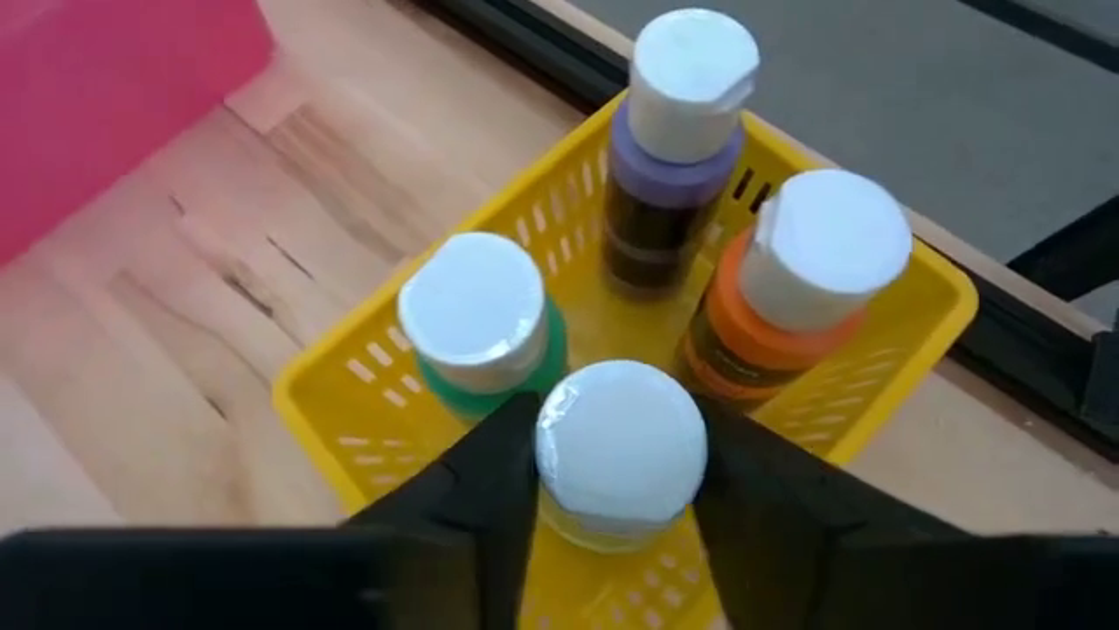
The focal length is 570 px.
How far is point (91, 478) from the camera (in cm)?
19.7
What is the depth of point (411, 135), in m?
0.244
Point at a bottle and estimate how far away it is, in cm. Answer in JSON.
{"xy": [801, 270], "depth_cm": 10.6}
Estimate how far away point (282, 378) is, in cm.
14.6
